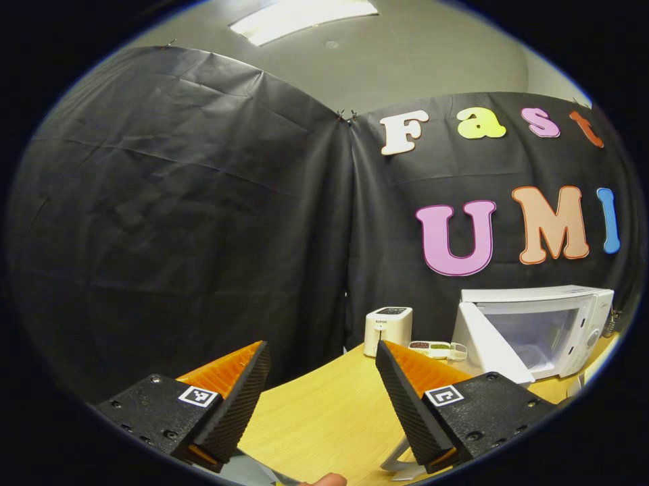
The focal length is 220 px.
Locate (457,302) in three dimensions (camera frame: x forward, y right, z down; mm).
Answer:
(646, 479, 239)

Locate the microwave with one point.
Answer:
[535, 325]

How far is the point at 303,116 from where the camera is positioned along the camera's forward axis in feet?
2.66

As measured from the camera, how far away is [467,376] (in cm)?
6.9

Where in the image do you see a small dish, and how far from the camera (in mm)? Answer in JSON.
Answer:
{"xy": [437, 349], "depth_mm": 560}

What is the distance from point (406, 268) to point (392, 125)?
0.83 m

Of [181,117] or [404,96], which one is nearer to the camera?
[181,117]

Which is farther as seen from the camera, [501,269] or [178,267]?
[501,269]

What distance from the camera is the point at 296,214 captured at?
731mm

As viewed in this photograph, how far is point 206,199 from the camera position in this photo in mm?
498

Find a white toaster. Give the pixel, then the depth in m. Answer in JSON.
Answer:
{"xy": [387, 329], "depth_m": 0.565}

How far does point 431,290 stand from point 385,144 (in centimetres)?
79.7

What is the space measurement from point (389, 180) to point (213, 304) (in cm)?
87.1

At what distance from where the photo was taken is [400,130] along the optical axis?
0.90m

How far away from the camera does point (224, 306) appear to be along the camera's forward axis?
0.51 metres

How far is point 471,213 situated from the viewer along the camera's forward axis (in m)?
0.64

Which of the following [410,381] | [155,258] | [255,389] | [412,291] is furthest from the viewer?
[412,291]

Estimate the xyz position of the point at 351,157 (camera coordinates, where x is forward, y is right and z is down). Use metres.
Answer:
(1.049, 0.144, -0.510)

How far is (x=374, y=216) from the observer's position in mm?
925

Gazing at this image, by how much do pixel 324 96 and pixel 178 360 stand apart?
1.80 m
